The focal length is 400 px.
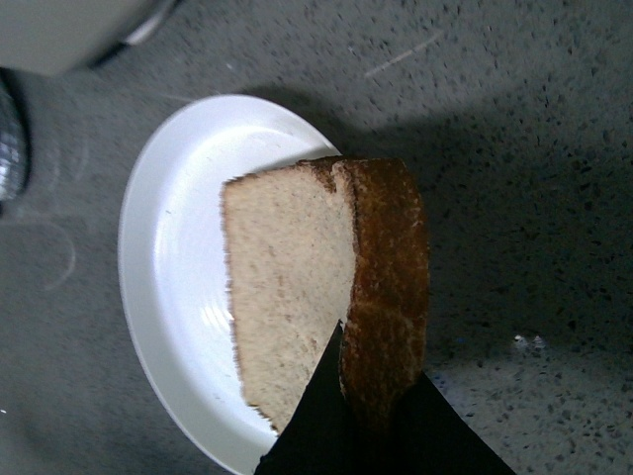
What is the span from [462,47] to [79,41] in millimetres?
210

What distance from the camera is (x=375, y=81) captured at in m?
0.155

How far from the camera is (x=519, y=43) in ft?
0.410

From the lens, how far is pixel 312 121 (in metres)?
0.175

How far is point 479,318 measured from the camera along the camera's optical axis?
0.142 metres

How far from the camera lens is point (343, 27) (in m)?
0.161

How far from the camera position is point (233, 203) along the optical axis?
0.617 feet

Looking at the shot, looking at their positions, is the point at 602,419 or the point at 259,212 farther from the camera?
the point at 259,212

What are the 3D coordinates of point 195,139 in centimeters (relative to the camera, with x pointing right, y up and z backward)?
(-6.2, 5.3, -20.1)

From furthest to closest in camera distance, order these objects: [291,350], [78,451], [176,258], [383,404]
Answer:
[78,451], [176,258], [291,350], [383,404]

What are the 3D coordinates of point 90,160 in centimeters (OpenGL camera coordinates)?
(-17.0, 6.1, -29.3)

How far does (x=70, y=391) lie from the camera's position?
363 millimetres

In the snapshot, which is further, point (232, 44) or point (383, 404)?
point (232, 44)

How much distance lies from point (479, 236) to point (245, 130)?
112 mm

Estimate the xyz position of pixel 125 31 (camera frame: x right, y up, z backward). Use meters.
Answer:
(-0.109, 0.120, -0.221)

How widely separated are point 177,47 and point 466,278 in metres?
0.198

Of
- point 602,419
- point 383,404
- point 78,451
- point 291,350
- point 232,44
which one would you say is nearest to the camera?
point 383,404

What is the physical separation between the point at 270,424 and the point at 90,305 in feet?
0.677

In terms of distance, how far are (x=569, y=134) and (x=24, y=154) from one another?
0.409 metres

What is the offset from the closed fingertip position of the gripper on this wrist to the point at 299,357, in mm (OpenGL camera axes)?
(-15, -25, -63)

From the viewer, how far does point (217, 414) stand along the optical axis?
224mm

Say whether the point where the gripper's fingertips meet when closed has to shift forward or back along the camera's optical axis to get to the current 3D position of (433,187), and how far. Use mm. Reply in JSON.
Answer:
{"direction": "forward", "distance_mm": 46}

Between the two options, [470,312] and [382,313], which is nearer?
[382,313]

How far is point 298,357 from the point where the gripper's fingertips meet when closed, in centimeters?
7.0

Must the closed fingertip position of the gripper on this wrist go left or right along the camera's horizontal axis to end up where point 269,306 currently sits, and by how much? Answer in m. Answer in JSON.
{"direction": "left", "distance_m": 0.029}

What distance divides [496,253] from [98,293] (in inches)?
11.60

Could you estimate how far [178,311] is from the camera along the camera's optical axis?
240 millimetres
